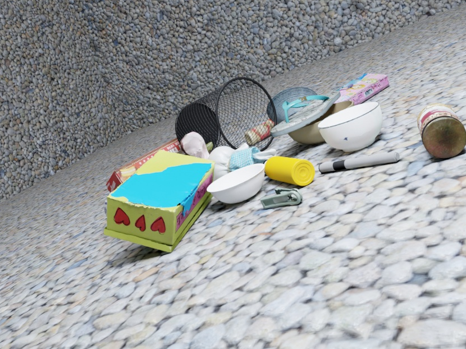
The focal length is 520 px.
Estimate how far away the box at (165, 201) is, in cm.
88.7
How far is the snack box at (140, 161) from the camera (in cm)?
140.7
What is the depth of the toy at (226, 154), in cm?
103.1
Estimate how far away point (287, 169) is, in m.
0.873
